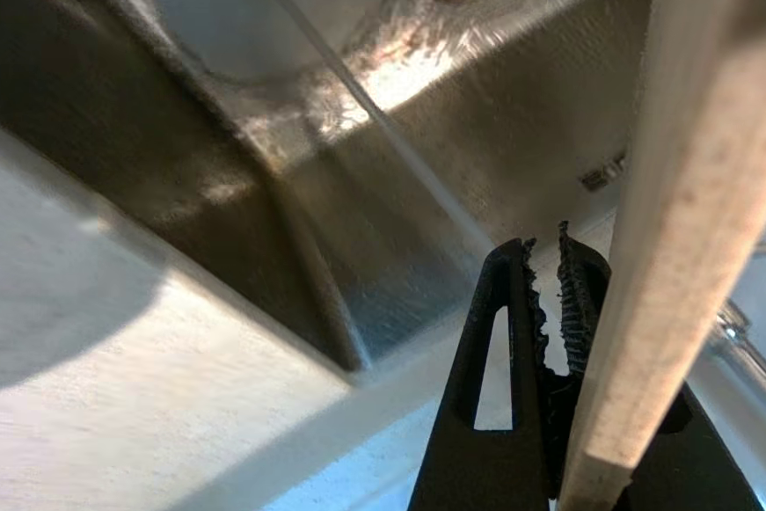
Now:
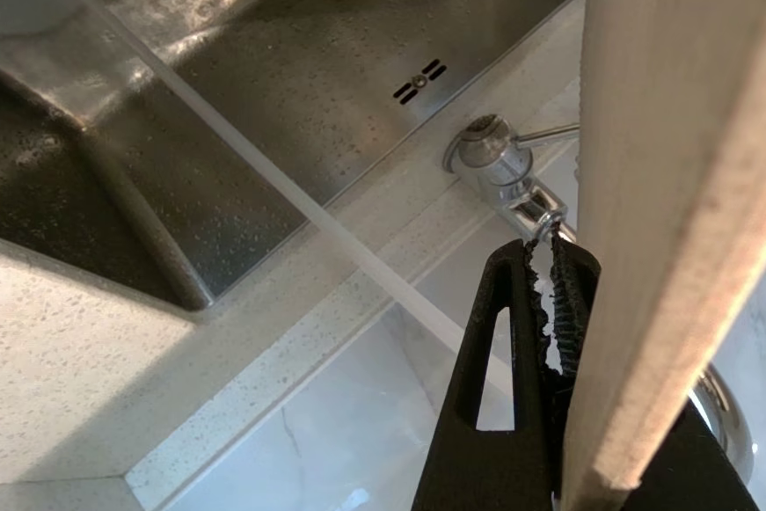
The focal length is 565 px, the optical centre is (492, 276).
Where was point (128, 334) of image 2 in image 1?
[296, 391]
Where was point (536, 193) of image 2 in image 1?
hidden
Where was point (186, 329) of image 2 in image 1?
[343, 391]
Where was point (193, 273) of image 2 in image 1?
[354, 333]
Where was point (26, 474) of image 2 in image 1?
out of view
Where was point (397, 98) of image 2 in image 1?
[581, 183]
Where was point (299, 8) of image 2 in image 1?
[494, 84]
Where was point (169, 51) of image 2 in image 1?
[365, 111]
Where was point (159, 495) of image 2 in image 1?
out of view
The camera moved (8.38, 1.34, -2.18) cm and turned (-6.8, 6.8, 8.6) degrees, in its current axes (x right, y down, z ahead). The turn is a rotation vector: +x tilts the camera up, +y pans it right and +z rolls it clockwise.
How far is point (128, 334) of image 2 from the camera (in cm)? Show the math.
In image 1: (296, 391)
Lens distortion: small
Corrected for the turn = (296, 391) rotated by (6.8, -6.8, -8.6) degrees = (238, 360)
Shift in x = 238 − 128 = 110 px
Pixels from centre = 238 − 492 = -254 px
Depth = (focal length × move right − pixels from centre × move ahead) / shift = (565 × 8.38 − (-254) × (-2.18)) / 110 = (4734.7 − 553.72) / 110 = 4180.98 / 110 = 38.0 cm
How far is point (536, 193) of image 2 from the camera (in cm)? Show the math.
In image 1: hidden, so can't triangulate
Estimated depth ≈ 53.1 cm
